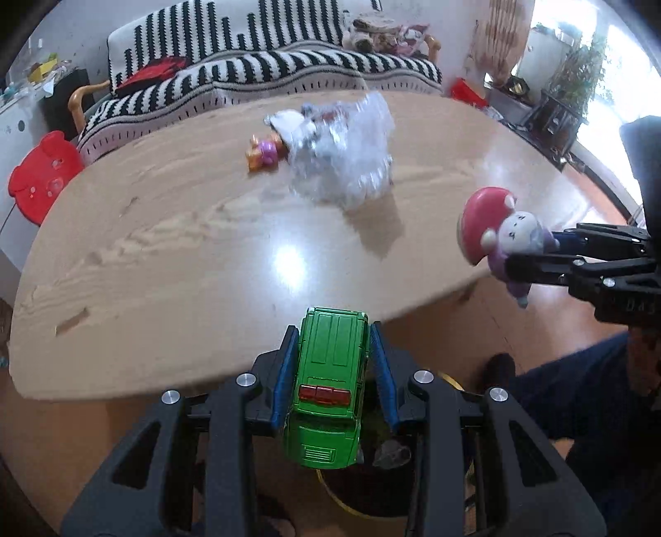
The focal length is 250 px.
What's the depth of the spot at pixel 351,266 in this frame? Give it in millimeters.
214
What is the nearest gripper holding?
It is holding a green toy car.
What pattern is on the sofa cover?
Black and white stripes.
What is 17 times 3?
It's 51.
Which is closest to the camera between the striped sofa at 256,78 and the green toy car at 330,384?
green toy car
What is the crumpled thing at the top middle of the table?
It is a clear plastic bag.
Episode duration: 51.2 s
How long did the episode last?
The episode lasted 51.2 s.
